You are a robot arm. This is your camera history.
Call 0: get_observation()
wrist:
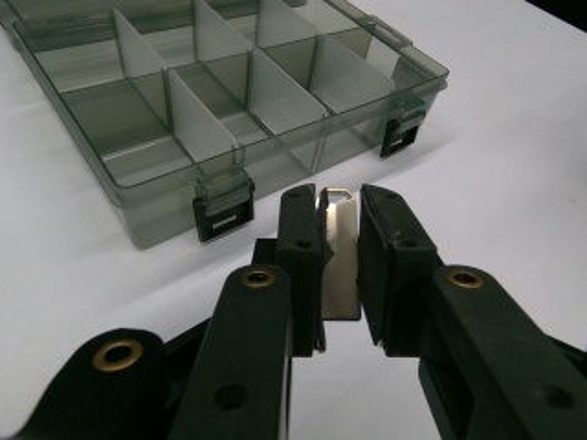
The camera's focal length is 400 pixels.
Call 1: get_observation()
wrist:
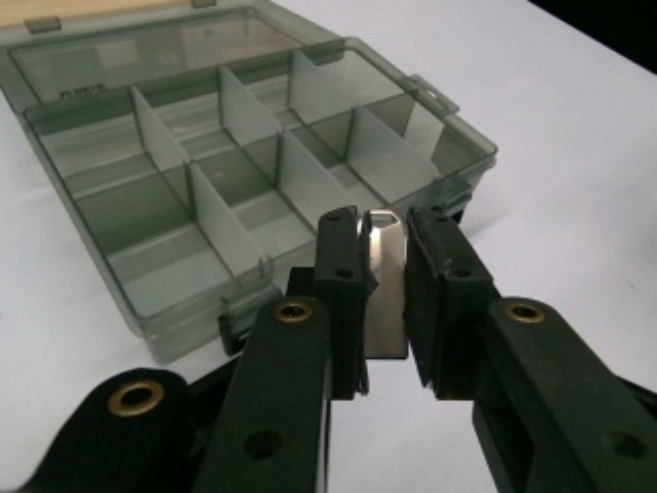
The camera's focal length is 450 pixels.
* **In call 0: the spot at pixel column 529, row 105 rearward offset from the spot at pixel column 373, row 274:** 217mm
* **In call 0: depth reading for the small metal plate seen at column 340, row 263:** 94mm
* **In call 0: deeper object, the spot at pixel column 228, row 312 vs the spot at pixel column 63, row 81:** The spot at pixel column 63, row 81
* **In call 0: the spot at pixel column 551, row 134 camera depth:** 280mm
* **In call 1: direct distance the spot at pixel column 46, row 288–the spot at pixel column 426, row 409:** 170mm
